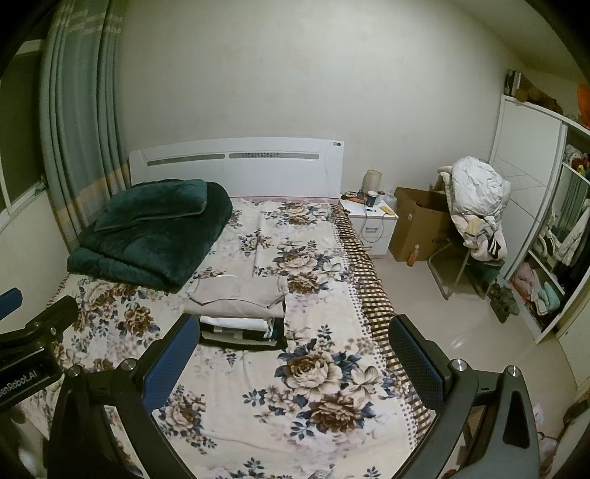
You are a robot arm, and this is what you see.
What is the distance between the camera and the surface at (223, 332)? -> about 0.65 meters
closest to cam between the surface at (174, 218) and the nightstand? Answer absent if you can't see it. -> the surface at (174, 218)
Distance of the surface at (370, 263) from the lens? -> about 1.09 meters
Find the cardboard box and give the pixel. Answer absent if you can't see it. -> (417, 225)
